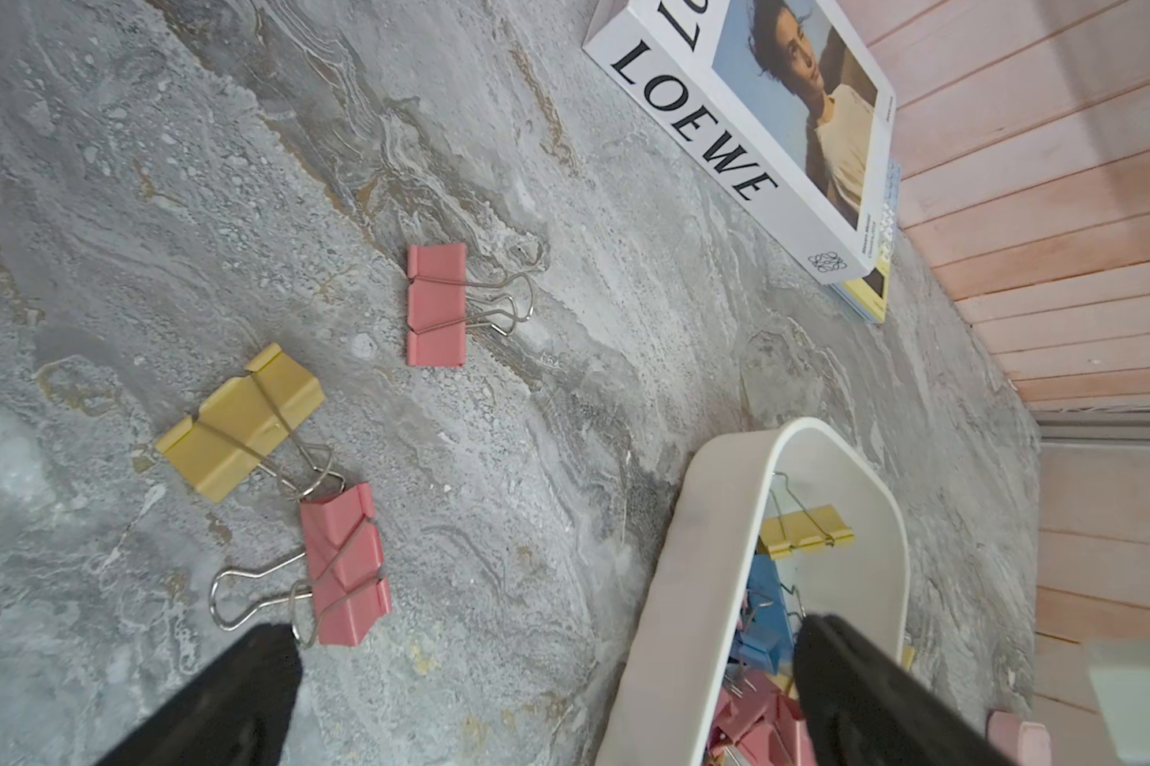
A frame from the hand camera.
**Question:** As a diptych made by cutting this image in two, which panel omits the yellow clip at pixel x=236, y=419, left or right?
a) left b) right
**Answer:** b) right

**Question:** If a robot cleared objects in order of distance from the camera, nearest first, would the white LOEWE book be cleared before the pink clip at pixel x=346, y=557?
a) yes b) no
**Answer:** b) no

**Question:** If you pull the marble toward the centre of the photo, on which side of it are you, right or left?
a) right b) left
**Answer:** a) right

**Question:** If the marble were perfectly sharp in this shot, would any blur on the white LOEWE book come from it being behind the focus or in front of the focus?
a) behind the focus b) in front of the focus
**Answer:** a) behind the focus

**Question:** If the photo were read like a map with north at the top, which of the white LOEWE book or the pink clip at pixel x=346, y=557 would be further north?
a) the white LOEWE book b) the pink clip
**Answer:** a) the white LOEWE book

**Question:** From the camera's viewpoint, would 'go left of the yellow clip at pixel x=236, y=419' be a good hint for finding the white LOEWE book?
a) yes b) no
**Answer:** b) no

